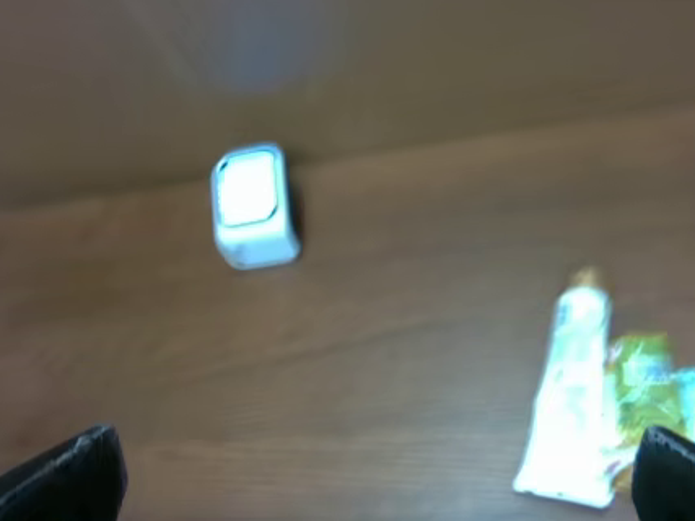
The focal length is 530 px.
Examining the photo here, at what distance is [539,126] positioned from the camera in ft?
2.194

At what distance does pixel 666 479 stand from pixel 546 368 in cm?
44.1

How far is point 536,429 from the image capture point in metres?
0.471

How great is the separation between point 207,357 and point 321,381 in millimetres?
151

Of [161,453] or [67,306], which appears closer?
[161,453]

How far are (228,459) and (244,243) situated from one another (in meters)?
0.246

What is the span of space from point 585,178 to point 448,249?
0.185m

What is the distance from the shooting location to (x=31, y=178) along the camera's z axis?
85.9cm

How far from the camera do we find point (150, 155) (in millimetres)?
788

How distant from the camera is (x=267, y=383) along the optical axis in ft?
1.972

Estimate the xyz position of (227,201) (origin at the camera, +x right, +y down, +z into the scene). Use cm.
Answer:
(-14.6, -7.3, 65.7)

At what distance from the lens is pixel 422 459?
1.678ft

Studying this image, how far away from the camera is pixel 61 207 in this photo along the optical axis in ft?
2.807

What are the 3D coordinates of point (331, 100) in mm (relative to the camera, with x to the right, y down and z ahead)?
(-19, -203, 670)

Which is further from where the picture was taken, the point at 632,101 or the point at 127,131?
the point at 127,131

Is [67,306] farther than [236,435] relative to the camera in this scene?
Yes

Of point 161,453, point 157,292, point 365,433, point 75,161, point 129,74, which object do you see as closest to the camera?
point 365,433

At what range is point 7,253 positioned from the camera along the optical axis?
838 mm

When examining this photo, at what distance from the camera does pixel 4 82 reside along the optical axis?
68.6cm

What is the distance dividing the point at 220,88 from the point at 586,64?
1.444ft

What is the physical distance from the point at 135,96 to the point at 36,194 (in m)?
0.337

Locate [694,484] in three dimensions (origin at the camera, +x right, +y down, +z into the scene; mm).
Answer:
(50, 33, 73)

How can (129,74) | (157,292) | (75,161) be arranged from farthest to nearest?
1. (75,161)
2. (157,292)
3. (129,74)
